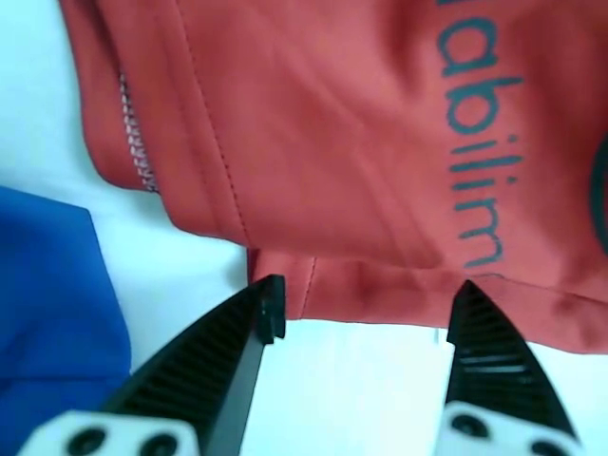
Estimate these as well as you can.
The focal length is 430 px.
1. Tell me how far it is between the blue cloth at column 47, row 304 and point column 591, row 130. Tell me briefly.
16.9 centimeters
2. How far back from the lens is point column 227, row 100? Tell me briefly.
Estimated at 11.3 centimeters.
3. I need the actual distance from point column 511, row 40 to point column 227, row 100, not the on-screen one. Tell me briefly.
Around 7.6 centimeters.
4. How much further away from here is the blue cloth at column 47, row 304 than point column 177, row 371? Tell me briefly.
Close to 4.6 centimeters.
5. depth from camera for point column 591, row 130
Tell me briefly.
Roughly 12.1 centimeters.
6. How much distance separates the camera from point column 511, row 40? Answer in a sentence.
I'd say 11.3 centimeters.
7. Quick one: depth of point column 472, row 196? Tell me briefly.
About 13.1 centimeters.
